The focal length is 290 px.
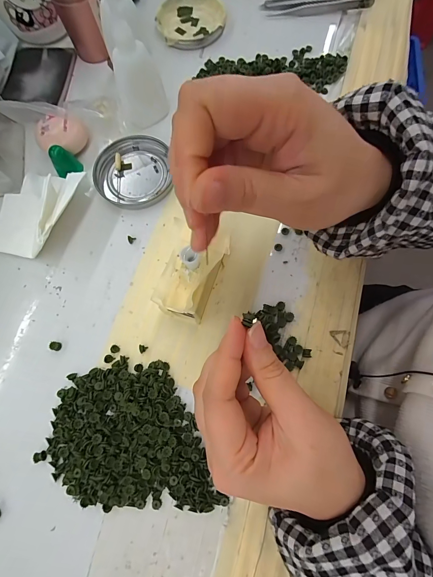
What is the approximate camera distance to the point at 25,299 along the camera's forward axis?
267mm

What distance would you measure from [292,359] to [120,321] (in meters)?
0.150

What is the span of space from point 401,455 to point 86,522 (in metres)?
0.218

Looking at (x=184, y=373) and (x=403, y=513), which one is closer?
(x=403, y=513)

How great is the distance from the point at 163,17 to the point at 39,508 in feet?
1.674

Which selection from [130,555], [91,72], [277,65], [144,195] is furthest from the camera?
[91,72]

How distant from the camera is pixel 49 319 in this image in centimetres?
25.9

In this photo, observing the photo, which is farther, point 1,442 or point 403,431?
point 1,442

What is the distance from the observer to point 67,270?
0.273m

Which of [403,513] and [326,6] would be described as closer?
[403,513]

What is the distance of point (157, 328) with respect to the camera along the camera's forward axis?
250 millimetres

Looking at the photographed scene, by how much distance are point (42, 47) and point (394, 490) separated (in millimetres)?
528

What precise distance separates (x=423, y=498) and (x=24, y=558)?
27.6cm

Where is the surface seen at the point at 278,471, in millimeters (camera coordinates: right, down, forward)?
(31, 92, 138)

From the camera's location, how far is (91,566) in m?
0.199

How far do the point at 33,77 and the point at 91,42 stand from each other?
7.4 centimetres

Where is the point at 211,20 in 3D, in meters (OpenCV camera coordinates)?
(-0.005, -0.319, 0.367)

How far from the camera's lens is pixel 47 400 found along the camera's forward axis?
0.770ft

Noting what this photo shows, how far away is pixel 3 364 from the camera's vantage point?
25.0 centimetres

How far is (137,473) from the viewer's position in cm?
21.0

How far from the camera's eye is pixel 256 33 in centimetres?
35.3

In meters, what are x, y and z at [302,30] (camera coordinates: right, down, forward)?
(0.101, -0.296, 0.348)

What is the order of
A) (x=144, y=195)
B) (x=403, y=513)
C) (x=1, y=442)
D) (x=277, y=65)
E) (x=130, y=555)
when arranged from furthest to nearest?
(x=277, y=65), (x=144, y=195), (x=1, y=442), (x=130, y=555), (x=403, y=513)
